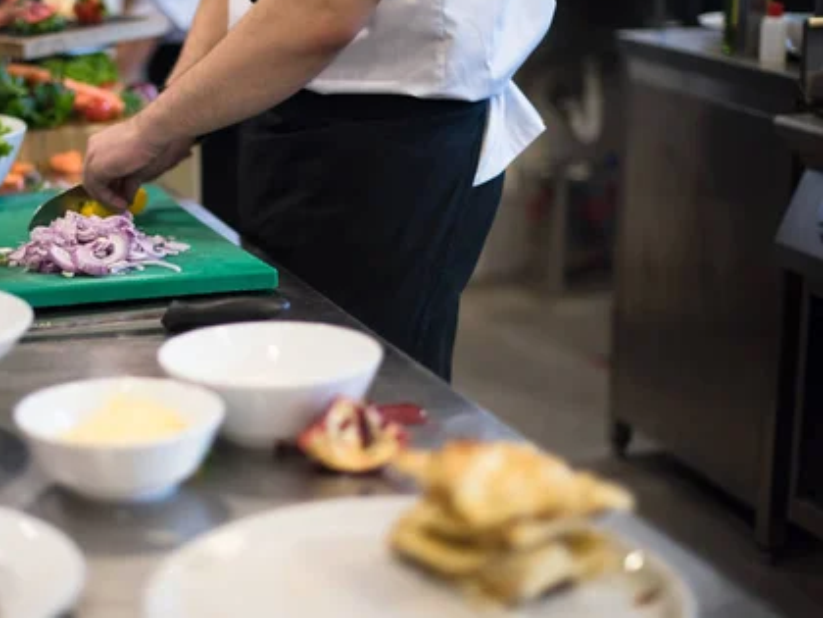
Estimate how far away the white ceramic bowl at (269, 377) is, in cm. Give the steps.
Edge pixels: (156, 360), (383, 349)
Actual span ≈ 19.7 cm
Span in pixels = √((383 - 156)² + (360 - 349)²) = 227 px
Focal length ≈ 1440 px
Depth = focal length · actual span / span in pixels = 1440 · 19.7 / 227 = 125.0 cm
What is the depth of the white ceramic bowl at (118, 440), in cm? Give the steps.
Edge pixels: (12, 417), (224, 417)
Actual span ≈ 16.0 cm
Span in pixels = 224 - 12 = 212 px
Depth = focal length · actual span / span in pixels = 1440 · 16.0 / 212 = 108.7 cm
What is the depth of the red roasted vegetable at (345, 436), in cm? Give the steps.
Edge pixels: (319, 418), (389, 464)
Actual span ≈ 6.7 cm
Span in pixels = √((389 - 319)² + (464 - 418)²) = 84 px
Depth = focal length · actual span / span in pixels = 1440 · 6.7 / 84 = 114.9 cm
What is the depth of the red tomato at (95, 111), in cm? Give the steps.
Edge pixels: (75, 109), (122, 108)
Actual span ≈ 9.4 cm
Span in pixels = √((122 - 75)² + (109 - 108)²) = 47 px
Depth = focal length · actual span / span in pixels = 1440 · 9.4 / 47 = 288.0 cm
